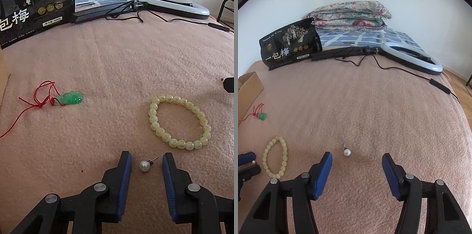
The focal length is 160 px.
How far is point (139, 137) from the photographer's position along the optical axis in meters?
0.135

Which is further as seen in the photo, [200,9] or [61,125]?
[200,9]

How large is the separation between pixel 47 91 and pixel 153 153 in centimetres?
13.3

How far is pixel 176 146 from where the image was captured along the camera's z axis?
128 mm

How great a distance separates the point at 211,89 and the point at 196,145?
9.1 centimetres

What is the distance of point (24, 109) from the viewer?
15.6cm

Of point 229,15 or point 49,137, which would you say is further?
point 229,15

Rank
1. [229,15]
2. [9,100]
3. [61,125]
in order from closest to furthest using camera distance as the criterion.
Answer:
[61,125]
[9,100]
[229,15]

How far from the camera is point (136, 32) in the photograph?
10.68 inches

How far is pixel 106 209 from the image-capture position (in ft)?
0.212

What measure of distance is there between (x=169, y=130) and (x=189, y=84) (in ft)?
0.250

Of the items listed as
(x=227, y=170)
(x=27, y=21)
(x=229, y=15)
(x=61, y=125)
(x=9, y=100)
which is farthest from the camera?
(x=229, y=15)

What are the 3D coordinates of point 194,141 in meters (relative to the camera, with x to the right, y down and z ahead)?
(0.068, 0.022, 0.130)

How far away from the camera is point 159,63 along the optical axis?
0.663 feet

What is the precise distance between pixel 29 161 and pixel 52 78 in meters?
0.108

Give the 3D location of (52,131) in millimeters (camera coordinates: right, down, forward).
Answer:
(-60, 13, 140)

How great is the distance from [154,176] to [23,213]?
0.357 ft

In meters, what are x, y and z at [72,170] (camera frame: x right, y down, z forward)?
(-0.036, 0.041, 0.118)

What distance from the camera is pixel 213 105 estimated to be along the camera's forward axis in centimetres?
15.6

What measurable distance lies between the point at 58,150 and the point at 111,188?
69 mm

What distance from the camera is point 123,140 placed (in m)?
0.134

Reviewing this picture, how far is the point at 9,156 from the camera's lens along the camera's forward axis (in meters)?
0.123

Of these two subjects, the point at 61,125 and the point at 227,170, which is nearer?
the point at 227,170
